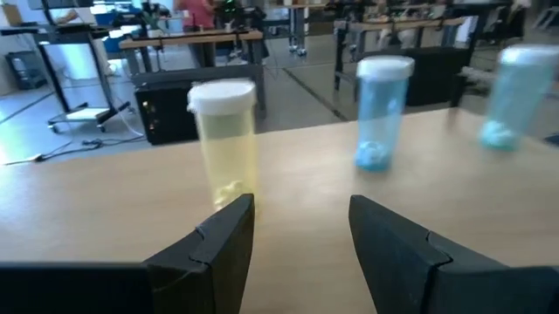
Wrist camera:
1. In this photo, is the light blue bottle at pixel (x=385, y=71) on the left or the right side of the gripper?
Right
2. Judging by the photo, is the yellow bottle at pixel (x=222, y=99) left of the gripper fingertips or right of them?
Left
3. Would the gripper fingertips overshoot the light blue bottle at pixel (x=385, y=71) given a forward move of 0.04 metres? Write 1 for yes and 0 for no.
0
